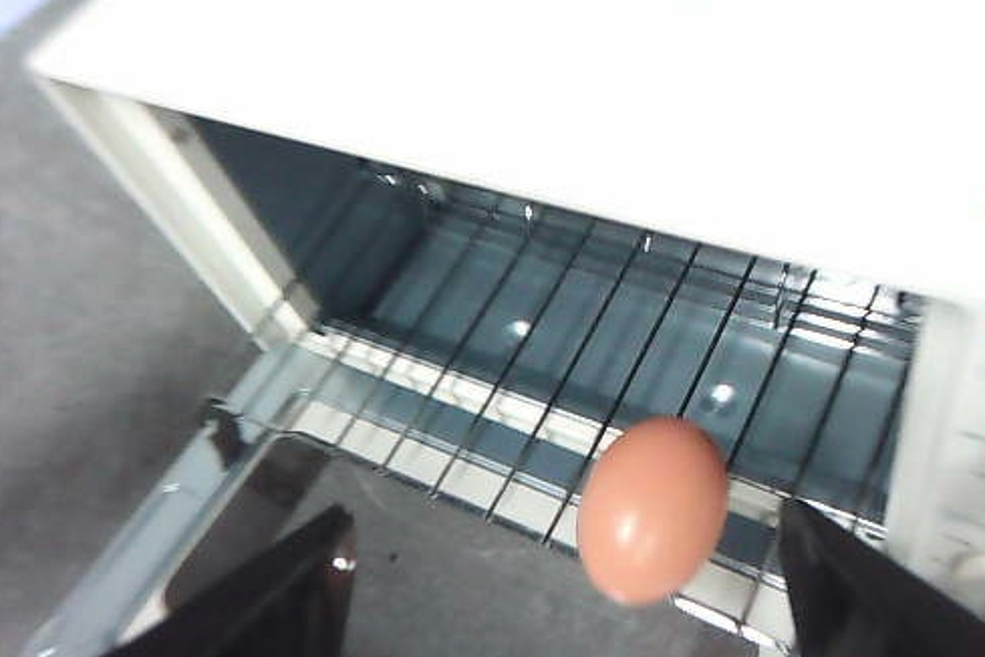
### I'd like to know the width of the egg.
4.3 cm

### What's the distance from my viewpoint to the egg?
Roughly 25.5 cm from the viewpoint.

